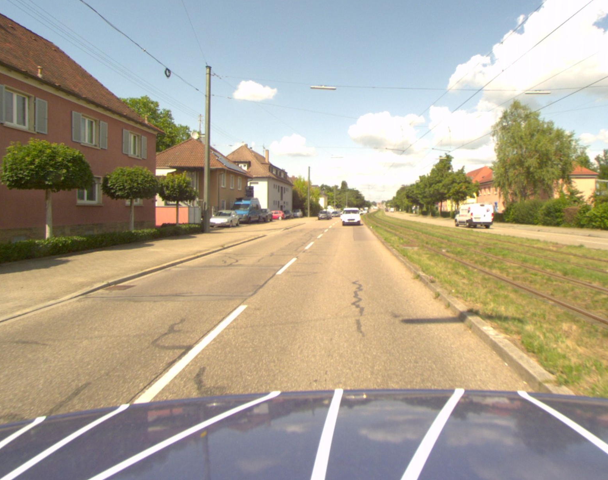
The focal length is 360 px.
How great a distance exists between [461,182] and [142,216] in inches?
2009

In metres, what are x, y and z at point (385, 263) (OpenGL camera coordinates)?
(2.43, -0.65, -10.18)

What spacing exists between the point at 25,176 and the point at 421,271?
480 inches

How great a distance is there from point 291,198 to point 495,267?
66.8 meters

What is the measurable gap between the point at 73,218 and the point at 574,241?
23.5m

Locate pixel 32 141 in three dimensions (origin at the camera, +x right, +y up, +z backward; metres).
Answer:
(-10.73, 4.02, -15.22)

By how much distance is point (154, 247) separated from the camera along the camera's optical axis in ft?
53.2

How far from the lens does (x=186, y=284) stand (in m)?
8.88

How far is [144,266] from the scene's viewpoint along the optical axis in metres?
11.2

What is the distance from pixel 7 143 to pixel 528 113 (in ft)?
160

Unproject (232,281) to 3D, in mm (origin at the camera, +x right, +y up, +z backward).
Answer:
(-1684, -982, -9143)

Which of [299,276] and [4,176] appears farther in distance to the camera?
[4,176]

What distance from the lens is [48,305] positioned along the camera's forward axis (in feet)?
23.9

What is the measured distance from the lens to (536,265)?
924 cm

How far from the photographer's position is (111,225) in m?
20.4

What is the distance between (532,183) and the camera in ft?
152

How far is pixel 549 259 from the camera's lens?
9.92 metres

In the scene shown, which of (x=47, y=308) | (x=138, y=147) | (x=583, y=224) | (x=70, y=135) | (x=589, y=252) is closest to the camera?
(x=47, y=308)

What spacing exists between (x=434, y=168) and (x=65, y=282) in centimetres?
7424

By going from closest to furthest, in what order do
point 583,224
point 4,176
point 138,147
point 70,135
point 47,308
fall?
1. point 47,308
2. point 4,176
3. point 70,135
4. point 138,147
5. point 583,224

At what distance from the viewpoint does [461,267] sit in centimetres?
922

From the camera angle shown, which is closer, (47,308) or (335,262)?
(47,308)

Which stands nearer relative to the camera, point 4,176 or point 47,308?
point 47,308
